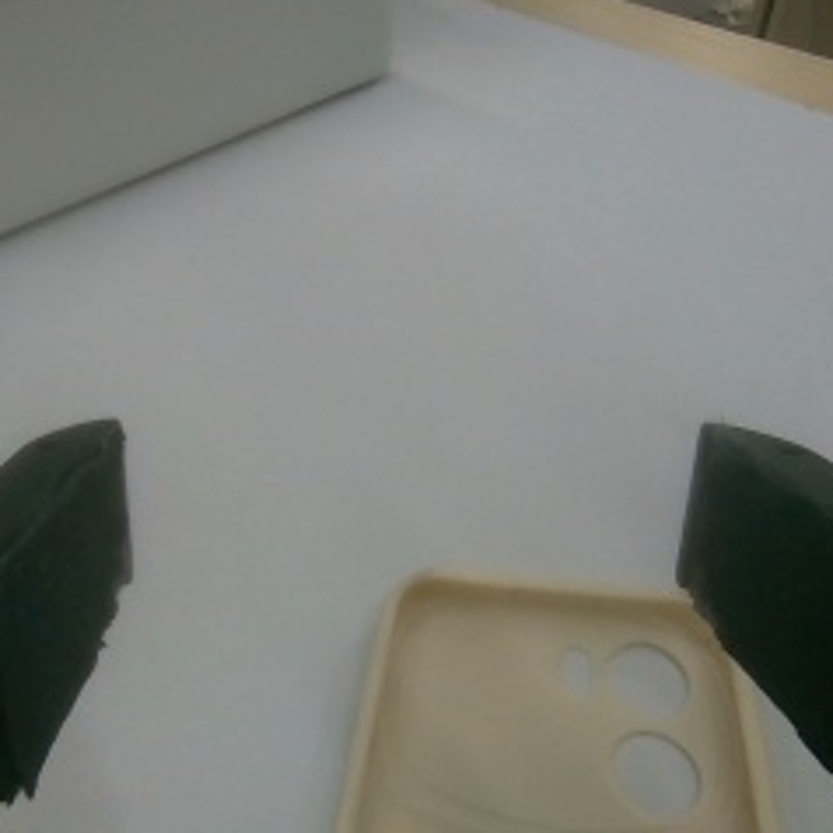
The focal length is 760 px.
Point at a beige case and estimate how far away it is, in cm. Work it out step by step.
Pixel: (561, 719)
Opposite edges: (365, 703), (754, 703)
Apparent size = 754 − 365 = 389 px
Actual size ≈ 8.4 cm
Depth = focal length × actual size ÷ apparent size = 760 × 8.4 ÷ 389 = 16.4 cm
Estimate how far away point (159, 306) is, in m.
0.288
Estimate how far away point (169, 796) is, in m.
0.169
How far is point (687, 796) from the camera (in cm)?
15.6
